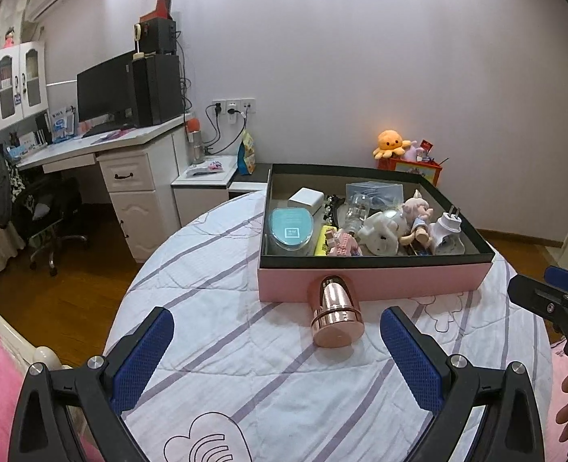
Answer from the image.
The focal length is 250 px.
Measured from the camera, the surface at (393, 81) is 112.1 cm away.
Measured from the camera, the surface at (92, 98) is 106.4 cm away.
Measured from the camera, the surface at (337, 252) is 24.1 cm away.
